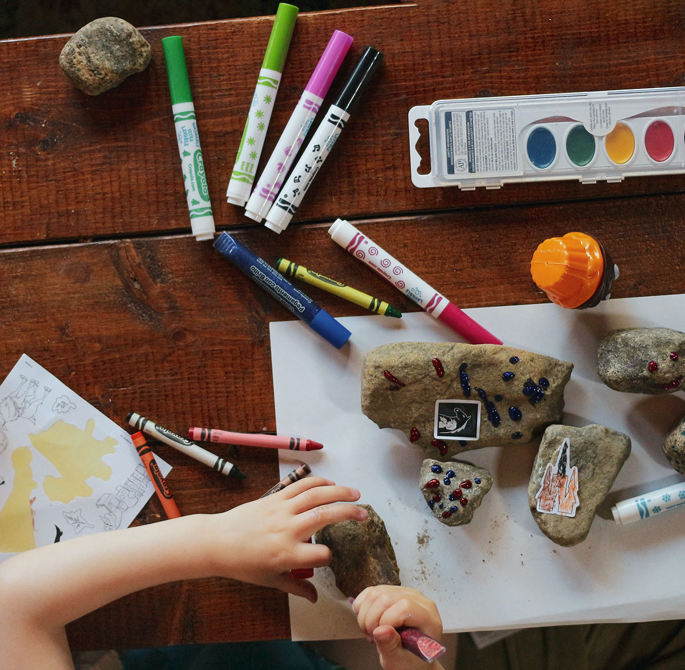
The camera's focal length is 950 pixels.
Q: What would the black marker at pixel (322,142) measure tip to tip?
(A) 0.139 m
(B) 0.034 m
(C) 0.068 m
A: A
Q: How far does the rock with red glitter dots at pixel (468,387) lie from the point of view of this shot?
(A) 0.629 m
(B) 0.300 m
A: A
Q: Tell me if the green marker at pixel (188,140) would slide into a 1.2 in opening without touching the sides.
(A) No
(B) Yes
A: B
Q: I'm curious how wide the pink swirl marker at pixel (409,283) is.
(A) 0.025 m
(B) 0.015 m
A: B
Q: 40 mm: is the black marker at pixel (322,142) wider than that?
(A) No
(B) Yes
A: A
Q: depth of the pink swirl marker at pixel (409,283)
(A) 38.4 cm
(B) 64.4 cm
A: B
